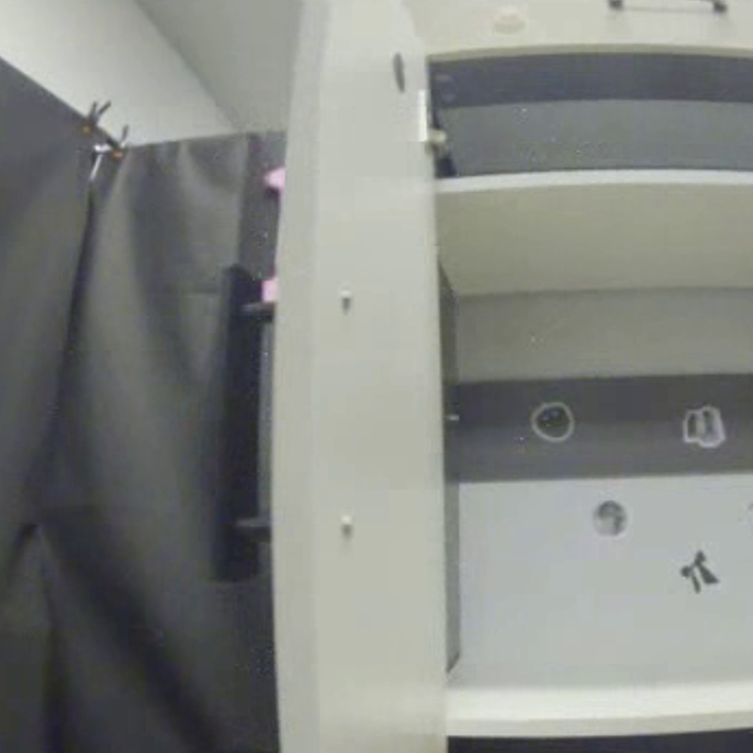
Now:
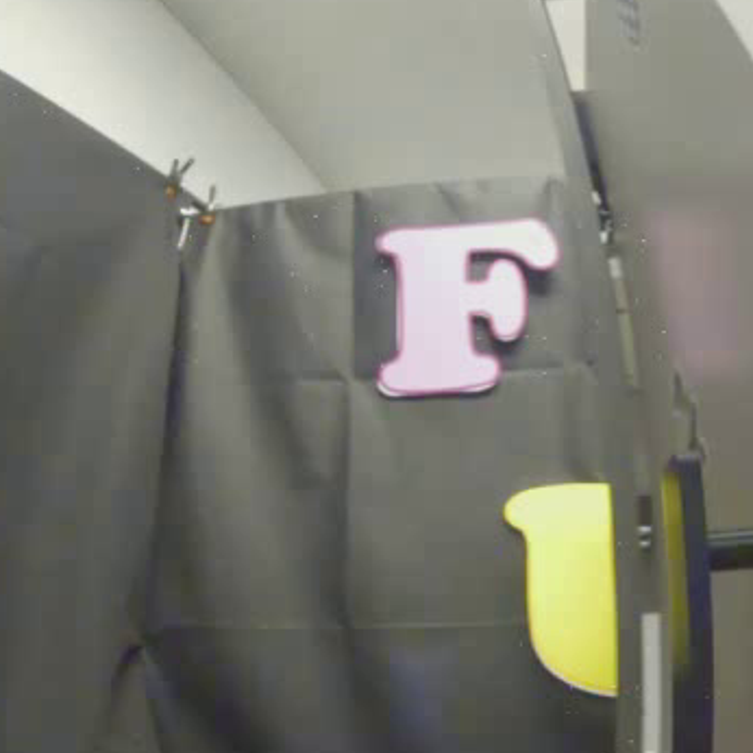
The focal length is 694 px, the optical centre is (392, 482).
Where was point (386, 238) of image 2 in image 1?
[273, 174]
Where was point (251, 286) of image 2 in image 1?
[152, 212]
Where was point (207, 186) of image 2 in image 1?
[121, 125]
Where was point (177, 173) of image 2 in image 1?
[95, 114]
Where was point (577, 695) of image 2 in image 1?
hidden
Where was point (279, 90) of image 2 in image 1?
[200, 36]
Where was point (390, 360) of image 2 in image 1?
[268, 278]
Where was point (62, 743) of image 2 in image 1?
out of view
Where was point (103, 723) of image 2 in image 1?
[1, 593]
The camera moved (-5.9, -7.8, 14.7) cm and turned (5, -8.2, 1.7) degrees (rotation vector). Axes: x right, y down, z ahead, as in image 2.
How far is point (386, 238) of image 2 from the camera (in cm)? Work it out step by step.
In image 1: (273, 174)
Lens distortion: too large to triangulate
Depth by eye: about 113.0 cm
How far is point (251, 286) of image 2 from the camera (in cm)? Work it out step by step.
In image 1: (152, 212)
Lens distortion: too large to triangulate
Depth by eye: about 114.6 cm
